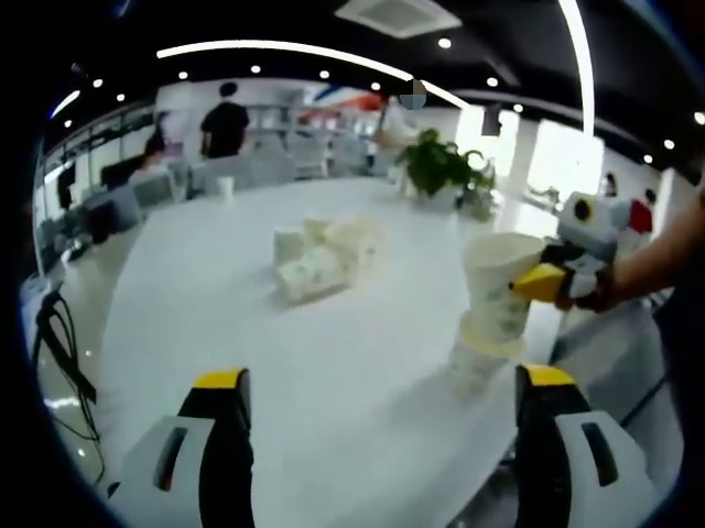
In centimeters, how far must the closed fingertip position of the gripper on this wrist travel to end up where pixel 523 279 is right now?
12.0

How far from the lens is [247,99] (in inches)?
127.15

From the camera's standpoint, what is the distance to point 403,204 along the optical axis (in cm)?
89.6

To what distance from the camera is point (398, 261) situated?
47.8cm

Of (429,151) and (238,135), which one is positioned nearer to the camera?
(429,151)

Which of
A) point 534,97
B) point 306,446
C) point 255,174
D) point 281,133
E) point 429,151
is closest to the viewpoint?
point 306,446

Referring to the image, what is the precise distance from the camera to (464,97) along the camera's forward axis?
4.045 metres

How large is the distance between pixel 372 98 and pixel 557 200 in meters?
4.829

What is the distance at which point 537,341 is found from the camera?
0.305m

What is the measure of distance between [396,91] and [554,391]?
6.798 meters

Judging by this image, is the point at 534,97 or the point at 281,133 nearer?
the point at 534,97

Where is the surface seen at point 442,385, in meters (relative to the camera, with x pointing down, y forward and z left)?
(0.132, 0.239, -0.075)

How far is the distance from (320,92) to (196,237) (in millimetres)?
5384

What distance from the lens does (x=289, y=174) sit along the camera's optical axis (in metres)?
1.053

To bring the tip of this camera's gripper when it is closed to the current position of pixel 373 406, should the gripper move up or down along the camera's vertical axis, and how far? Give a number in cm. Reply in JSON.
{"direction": "down", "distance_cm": 8.8}

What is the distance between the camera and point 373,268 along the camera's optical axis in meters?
0.443

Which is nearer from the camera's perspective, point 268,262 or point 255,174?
point 268,262

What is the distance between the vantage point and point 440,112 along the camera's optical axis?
16.118ft

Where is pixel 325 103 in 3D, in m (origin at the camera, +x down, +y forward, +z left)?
(-3.793, 4.293, 1.163)

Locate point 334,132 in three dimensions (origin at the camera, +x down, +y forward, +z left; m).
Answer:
(-3.178, 4.702, 0.973)

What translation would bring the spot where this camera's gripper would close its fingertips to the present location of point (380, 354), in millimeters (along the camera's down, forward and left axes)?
(52, 147, -8)

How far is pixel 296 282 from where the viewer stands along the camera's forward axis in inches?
12.22

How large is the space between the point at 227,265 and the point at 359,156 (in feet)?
9.495

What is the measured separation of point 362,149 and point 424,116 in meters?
3.692

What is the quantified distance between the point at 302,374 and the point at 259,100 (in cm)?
529.1

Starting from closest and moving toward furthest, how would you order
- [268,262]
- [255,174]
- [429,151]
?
[268,262] < [429,151] < [255,174]

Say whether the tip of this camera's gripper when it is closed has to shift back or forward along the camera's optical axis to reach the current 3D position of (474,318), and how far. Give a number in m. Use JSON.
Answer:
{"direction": "forward", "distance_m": 0.069}
